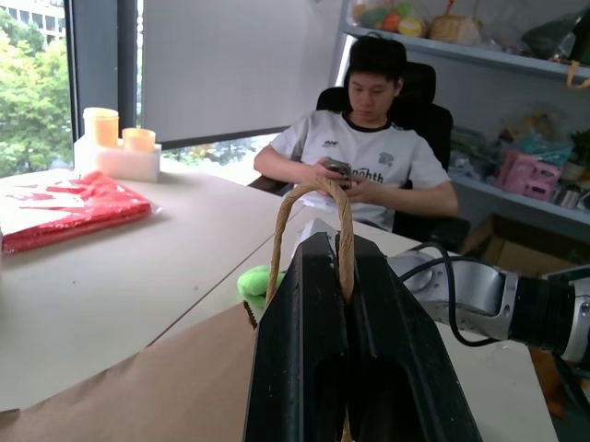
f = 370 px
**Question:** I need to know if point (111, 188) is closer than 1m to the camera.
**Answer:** yep

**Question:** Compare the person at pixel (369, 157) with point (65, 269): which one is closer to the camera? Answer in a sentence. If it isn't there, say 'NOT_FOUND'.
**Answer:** Of the person at pixel (369, 157) and point (65, 269), the camera is closer to point (65, 269).

